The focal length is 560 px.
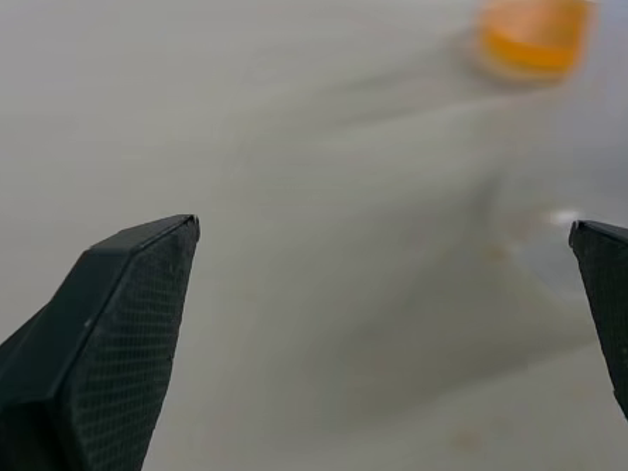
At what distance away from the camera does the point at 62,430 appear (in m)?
0.06

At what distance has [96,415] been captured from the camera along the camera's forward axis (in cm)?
6.5

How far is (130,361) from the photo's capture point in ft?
0.24

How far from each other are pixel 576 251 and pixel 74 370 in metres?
0.09

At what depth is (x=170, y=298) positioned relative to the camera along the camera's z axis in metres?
0.09

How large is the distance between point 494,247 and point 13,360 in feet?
0.70

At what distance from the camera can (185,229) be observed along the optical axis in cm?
9.8

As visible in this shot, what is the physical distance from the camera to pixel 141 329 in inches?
3.02

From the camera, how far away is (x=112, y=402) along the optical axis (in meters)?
0.07

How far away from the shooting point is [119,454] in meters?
0.07

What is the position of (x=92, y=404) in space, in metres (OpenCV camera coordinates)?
(-0.024, 0.019, 0.064)

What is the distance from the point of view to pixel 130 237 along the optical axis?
8.4cm

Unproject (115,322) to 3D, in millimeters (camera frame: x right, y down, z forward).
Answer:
(-24, 10, 68)

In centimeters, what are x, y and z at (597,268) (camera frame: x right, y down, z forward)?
(4.8, 0.6, 9.1)
